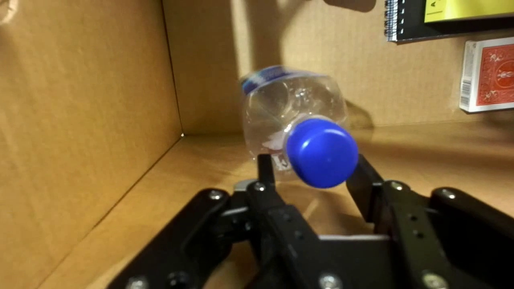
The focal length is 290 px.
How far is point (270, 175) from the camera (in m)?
0.14
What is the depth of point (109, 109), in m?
0.18
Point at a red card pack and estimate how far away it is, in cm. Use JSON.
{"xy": [496, 76], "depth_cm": 27.3}
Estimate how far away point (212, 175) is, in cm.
21.4
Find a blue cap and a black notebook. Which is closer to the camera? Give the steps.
Blue cap: pixel (323, 152), depth ~ 13.8 cm
Black notebook: pixel (414, 30), depth ~ 26.8 cm
Compare the depths: 13.8 < 26.8
Answer: blue cap
